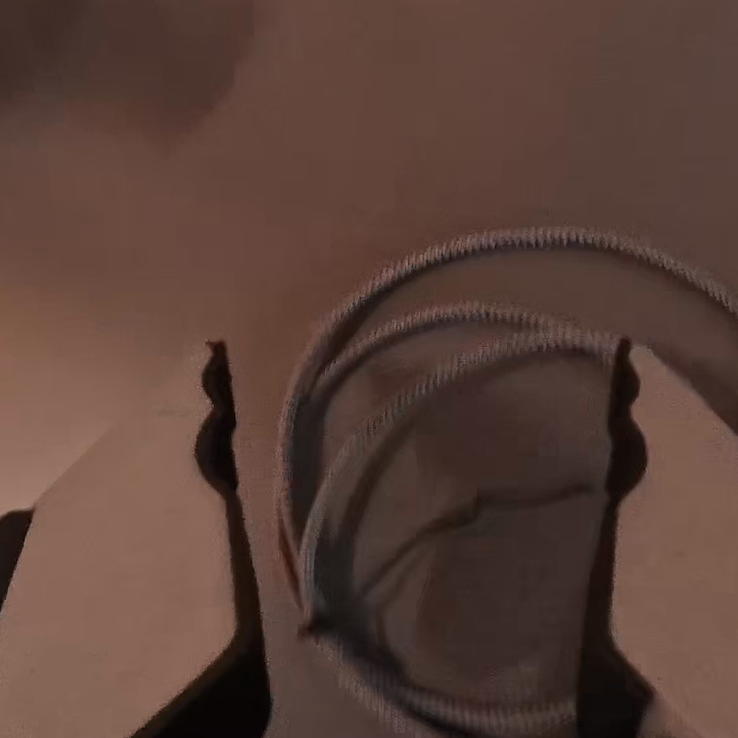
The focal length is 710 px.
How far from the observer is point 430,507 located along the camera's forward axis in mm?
178

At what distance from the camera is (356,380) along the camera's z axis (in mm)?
188

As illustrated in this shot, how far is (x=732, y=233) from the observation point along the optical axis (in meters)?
0.177

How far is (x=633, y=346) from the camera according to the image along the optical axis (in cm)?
12.3

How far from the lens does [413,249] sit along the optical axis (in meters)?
0.192

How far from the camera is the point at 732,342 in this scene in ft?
0.563

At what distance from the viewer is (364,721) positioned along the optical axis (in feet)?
0.559

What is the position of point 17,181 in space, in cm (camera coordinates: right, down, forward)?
(-9.9, -5.3, 21.7)

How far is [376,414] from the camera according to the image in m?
0.183

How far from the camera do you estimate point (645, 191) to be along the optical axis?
0.600ft
